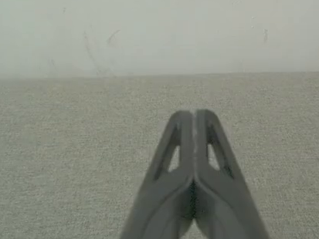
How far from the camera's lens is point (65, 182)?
29.8cm

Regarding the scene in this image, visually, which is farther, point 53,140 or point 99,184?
point 53,140

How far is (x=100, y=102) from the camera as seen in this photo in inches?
15.72

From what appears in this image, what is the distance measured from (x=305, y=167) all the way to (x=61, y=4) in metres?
0.409

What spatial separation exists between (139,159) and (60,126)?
0.093 meters

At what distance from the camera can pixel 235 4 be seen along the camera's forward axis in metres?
0.524

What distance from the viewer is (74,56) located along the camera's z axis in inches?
23.36

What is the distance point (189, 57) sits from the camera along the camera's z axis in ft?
1.911

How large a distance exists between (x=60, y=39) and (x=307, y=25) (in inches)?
14.60

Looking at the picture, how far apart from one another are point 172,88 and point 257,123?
11.3 cm

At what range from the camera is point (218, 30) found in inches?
21.69

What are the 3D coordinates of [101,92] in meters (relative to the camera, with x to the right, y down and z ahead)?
(-0.063, -0.030, 0.423)

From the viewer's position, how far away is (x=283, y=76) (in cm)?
42.3

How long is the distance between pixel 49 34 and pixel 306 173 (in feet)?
1.412

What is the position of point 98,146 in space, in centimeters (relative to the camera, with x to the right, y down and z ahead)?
(-5.0, 2.2, 33.2)

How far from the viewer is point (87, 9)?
544 mm

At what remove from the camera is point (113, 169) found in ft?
1.002

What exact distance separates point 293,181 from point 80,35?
1.317 feet

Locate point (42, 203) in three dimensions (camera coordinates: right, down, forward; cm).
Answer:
(-8.0, 5.7, 28.3)
